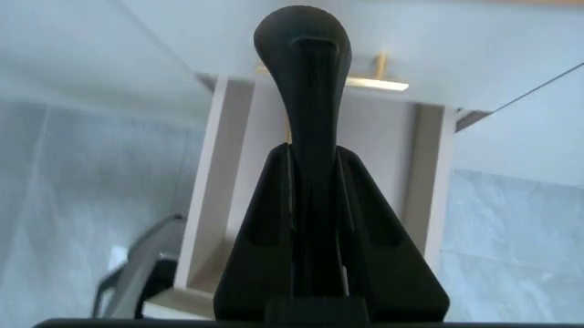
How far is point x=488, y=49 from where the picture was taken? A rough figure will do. It's 0.26 meters away.
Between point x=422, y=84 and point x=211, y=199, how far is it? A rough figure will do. I get 0.34 meters.
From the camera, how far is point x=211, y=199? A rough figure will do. Maybe 0.47 meters.
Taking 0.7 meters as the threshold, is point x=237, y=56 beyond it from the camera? nope
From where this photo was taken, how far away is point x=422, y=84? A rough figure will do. 0.36 meters.
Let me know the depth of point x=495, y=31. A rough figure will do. That's 0.23 meters.
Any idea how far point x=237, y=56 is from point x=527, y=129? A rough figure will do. 0.47 meters
